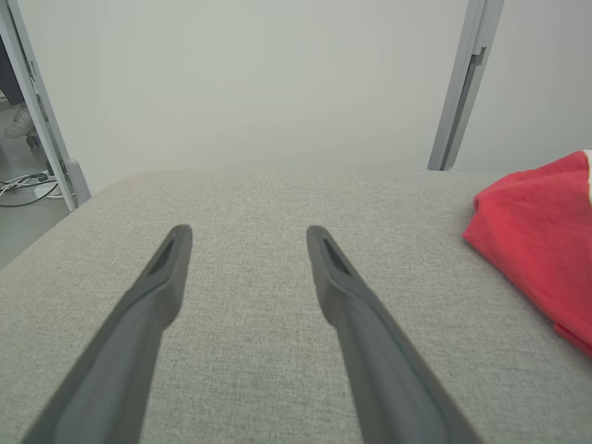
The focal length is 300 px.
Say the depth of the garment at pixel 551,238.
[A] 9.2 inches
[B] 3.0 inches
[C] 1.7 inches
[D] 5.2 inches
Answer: [A]
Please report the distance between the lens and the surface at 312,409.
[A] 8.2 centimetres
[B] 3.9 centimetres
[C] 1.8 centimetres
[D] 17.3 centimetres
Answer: [D]
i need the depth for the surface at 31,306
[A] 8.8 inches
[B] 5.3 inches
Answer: [A]
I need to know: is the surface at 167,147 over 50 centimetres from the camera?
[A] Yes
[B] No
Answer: [A]
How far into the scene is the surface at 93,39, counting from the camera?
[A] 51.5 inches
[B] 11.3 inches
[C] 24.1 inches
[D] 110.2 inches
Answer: [C]
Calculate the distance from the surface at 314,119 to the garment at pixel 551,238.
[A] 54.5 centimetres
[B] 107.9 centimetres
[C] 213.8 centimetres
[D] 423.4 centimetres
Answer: [A]
